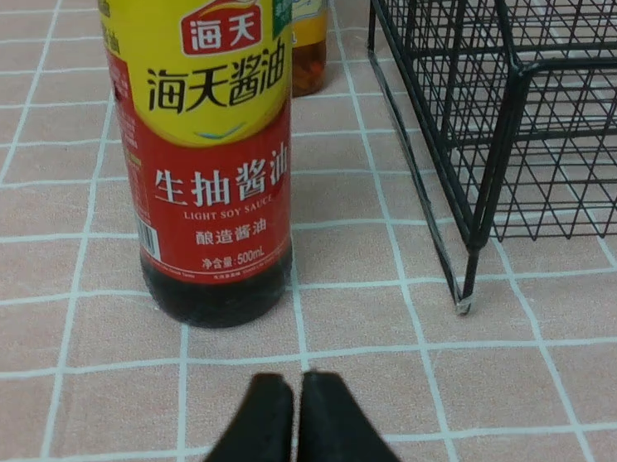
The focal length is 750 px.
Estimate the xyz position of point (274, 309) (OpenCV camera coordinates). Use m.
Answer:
(-0.014, 0.033, 0.317)

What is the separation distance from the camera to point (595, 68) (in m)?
0.23

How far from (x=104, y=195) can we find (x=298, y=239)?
10.3 centimetres

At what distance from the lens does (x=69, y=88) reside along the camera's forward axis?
451mm

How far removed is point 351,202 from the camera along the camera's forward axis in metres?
0.37

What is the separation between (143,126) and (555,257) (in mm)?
205

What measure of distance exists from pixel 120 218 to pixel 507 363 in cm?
19.0

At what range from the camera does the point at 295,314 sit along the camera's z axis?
316 mm

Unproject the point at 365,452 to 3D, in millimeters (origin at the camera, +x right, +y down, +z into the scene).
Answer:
(7, 26, 89)

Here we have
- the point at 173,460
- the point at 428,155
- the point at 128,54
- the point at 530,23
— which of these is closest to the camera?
the point at 128,54

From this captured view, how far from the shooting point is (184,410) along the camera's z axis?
277mm

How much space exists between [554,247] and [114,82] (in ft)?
0.71

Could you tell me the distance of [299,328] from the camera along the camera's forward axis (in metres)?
0.31

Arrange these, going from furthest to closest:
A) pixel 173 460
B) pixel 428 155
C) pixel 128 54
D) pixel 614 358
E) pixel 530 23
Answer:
pixel 530 23 > pixel 428 155 > pixel 614 358 > pixel 173 460 > pixel 128 54

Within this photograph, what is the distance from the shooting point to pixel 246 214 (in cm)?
26.2

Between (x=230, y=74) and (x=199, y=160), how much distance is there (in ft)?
0.11

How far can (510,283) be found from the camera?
0.33m

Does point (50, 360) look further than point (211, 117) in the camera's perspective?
Yes

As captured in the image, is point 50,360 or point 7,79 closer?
point 50,360

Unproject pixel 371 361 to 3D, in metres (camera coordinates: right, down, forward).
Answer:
(0.025, 0.052, 0.298)

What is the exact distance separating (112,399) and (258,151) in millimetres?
113

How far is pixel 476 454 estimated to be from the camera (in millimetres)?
267

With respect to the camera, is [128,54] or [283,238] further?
[283,238]
